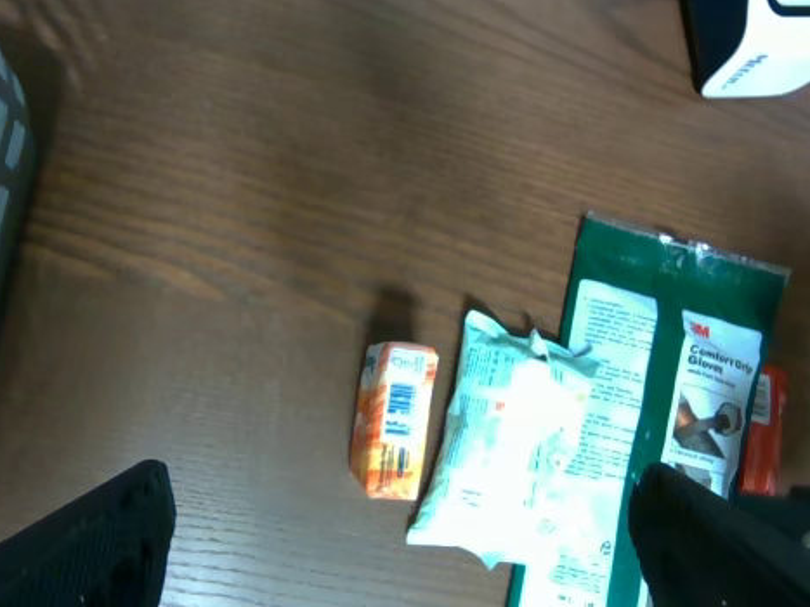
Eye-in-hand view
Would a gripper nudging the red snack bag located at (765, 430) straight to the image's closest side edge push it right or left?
Right.
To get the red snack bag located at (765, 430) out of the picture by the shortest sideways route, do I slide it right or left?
Right.
